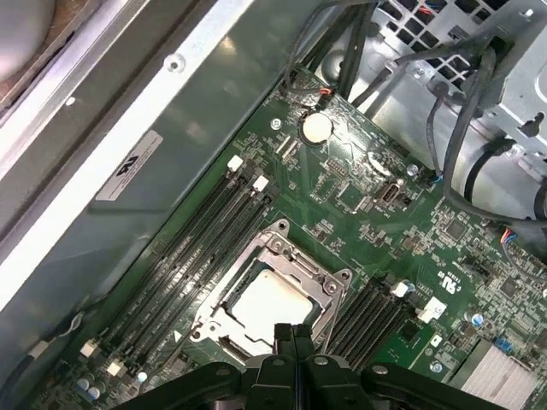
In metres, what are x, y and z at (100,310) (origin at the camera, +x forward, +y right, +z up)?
(0.223, -0.113, -0.067)

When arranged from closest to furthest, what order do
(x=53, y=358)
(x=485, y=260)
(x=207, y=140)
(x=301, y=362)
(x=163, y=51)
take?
(x=163, y=51) → (x=301, y=362) → (x=207, y=140) → (x=53, y=358) → (x=485, y=260)

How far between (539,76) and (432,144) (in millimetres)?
94

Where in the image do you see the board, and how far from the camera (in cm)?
[367, 222], 23.6 cm

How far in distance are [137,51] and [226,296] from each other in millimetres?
171

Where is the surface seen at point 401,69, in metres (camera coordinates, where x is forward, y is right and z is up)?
(0.251, 0.097, 0.104)

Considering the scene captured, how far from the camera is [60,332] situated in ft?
0.637

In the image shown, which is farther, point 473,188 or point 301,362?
point 473,188

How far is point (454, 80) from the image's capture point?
0.792 feet

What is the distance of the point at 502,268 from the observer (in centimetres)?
24.2

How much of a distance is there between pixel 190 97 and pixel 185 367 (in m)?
0.183

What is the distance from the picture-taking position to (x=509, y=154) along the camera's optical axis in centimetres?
25.4

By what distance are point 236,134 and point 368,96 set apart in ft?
0.338

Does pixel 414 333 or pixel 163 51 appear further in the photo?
pixel 414 333

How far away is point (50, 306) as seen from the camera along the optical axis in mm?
154

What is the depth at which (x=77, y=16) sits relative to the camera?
0.793ft

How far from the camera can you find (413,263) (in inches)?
9.36

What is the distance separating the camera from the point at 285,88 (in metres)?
0.230
